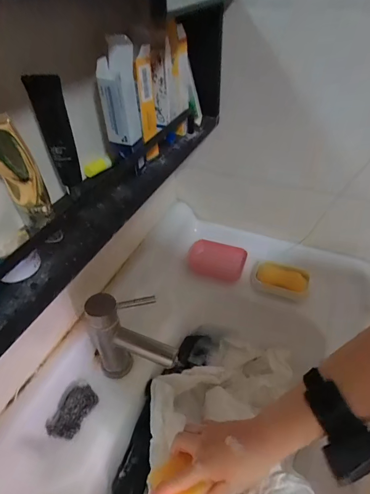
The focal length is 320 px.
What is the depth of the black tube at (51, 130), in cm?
34.9
